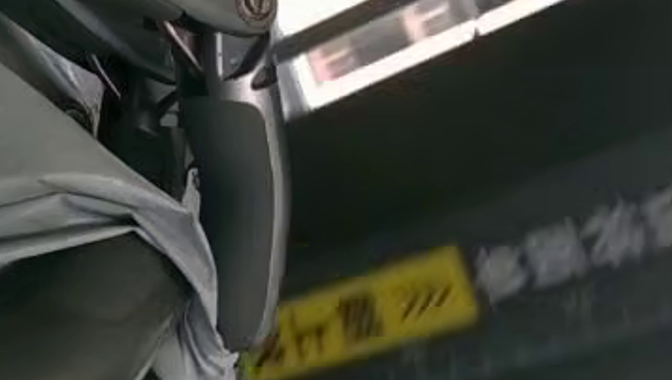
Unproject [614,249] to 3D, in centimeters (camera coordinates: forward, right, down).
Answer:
(22.7, 7.1, 1.5)

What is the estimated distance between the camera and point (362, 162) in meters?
0.249

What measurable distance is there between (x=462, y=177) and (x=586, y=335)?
0.172ft

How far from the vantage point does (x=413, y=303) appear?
0.239 meters

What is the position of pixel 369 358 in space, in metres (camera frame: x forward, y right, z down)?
(0.240, 0.009, 0.048)

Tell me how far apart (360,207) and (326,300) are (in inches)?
1.15

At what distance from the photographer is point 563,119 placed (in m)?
0.235

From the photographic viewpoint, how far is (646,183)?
227 mm

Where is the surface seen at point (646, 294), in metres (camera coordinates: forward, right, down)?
(0.223, 0.077, 0.026)

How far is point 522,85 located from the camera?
23.9 cm

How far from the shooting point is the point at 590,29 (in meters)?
0.235

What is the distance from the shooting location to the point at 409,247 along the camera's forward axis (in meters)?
0.242

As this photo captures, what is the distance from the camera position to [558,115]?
235 millimetres

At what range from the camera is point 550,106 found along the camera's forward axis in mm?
236
